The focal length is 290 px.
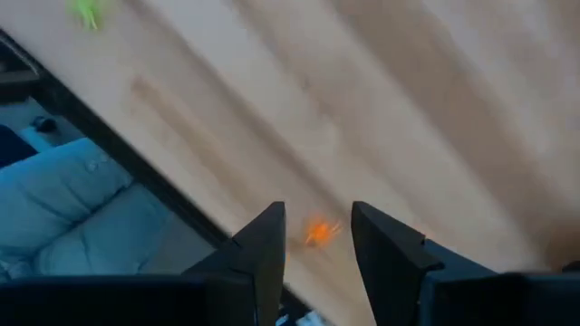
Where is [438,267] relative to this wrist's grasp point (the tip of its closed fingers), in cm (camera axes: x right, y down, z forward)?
(1.9, 0.3, -4.8)

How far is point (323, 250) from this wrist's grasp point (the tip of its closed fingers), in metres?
0.164

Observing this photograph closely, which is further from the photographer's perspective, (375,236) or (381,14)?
(381,14)

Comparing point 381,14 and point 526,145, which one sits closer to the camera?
point 381,14

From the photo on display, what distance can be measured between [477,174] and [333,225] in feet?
0.399

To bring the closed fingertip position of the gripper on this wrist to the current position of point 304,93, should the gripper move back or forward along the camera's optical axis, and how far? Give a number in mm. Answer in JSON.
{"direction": "forward", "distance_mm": 110}

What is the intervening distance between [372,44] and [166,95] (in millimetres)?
158

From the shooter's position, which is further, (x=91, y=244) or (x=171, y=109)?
(x=91, y=244)

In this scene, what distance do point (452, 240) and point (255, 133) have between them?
0.189 metres

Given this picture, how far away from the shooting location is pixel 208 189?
249mm

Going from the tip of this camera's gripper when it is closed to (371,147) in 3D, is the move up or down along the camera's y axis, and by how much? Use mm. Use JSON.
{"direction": "up", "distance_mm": 31}

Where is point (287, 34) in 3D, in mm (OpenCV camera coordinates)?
(-6, -91, 207)

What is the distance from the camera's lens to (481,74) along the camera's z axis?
0.680 ft

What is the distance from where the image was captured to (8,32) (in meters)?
0.218

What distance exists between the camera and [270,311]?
75 mm

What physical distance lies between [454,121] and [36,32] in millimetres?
318

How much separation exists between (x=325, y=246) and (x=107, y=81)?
22.2cm

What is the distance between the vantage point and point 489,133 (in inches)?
8.65

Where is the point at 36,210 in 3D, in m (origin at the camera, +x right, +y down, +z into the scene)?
(-0.494, 0.090, 0.554)

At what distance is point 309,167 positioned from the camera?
23.8 centimetres

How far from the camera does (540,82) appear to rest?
20.6 centimetres

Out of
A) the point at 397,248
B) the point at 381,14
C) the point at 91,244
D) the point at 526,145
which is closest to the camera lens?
the point at 397,248

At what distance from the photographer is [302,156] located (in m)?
0.235

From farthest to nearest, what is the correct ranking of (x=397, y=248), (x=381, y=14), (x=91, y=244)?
(x=91, y=244) → (x=381, y=14) → (x=397, y=248)

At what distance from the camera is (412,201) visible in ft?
0.791

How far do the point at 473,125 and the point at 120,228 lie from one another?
65.7cm

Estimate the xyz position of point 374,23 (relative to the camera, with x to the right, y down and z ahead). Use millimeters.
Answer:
(54, -96, 201)
